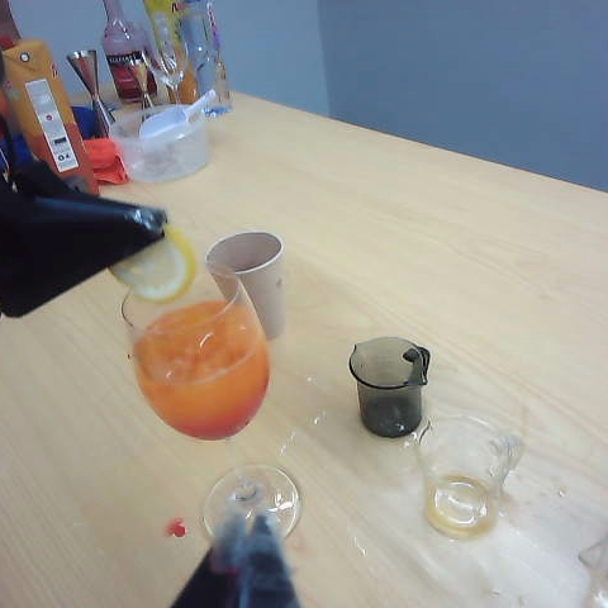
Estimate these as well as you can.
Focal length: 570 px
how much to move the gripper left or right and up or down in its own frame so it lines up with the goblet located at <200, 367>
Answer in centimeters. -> Left by 5.0 cm and down by 10.9 cm.
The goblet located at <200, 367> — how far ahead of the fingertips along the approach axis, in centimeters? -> 18.0 cm.
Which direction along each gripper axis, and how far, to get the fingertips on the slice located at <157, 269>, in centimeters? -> Left by 7.3 cm, down by 6.3 cm and forward by 20.6 cm.
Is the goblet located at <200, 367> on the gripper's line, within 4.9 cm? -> Nope.
